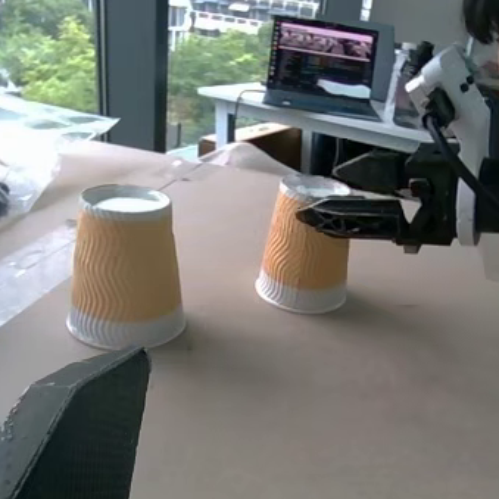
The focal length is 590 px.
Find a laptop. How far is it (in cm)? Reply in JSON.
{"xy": [321, 65], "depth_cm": 140.6}
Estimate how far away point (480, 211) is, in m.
0.341
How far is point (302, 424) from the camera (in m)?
0.317
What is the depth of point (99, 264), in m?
0.339
